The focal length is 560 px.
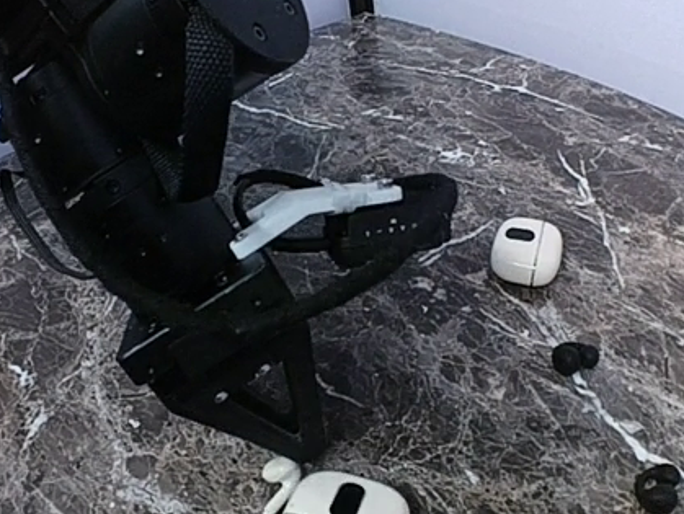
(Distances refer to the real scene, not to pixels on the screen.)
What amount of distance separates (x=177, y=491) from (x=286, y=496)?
57 millimetres

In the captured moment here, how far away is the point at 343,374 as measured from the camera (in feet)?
1.00

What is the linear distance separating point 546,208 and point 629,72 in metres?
0.29

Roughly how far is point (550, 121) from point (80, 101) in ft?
1.46

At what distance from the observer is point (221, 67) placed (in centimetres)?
14.6

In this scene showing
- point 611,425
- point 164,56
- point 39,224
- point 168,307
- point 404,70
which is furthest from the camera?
point 404,70

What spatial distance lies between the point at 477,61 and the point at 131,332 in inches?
21.97

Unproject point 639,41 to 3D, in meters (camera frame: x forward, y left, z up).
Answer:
(0.529, -0.331, 0.234)

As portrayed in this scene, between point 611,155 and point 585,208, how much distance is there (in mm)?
89

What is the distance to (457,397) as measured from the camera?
285mm

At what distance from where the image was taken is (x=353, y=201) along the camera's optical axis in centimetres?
22.6

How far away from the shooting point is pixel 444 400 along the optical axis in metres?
0.28

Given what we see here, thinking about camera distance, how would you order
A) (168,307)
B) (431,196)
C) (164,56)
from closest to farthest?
(164,56) < (168,307) < (431,196)

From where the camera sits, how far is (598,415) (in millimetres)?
265

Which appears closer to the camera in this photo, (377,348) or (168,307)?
(168,307)

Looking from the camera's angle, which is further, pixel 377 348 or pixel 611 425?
pixel 377 348

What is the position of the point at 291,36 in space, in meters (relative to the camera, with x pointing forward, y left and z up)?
(0.162, 0.015, 0.068)

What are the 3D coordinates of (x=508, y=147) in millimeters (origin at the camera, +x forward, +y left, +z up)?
(472, -147, 95)

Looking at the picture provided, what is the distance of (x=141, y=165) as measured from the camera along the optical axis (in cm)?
18.6

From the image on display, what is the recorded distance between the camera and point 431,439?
267mm

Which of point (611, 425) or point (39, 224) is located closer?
point (611, 425)

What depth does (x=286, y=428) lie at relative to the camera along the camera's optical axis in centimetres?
24.2

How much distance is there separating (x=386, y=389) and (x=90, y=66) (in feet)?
0.70
